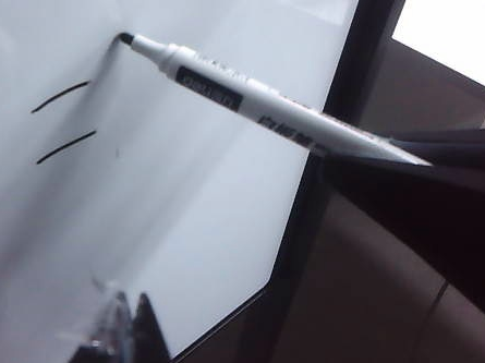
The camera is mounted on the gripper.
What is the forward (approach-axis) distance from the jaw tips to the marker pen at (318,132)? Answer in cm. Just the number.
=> 9.1
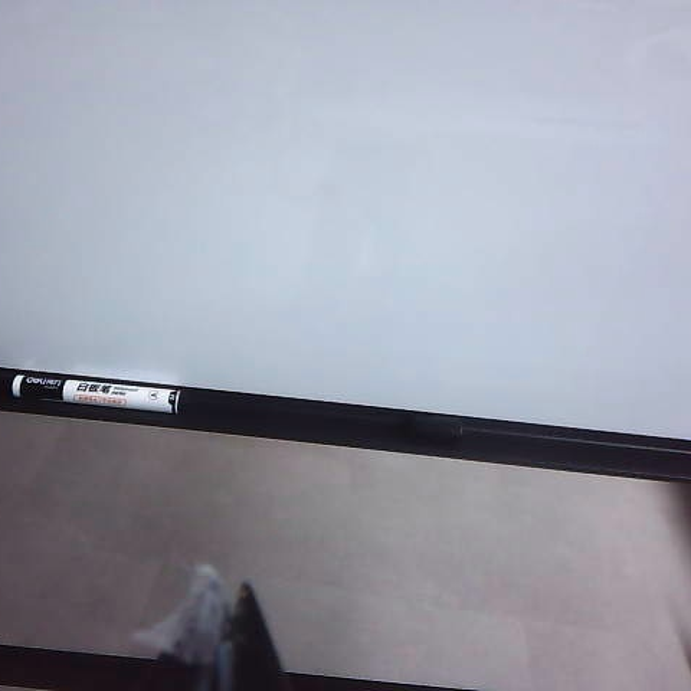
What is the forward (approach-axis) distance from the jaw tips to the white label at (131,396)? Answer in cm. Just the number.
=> 29.8
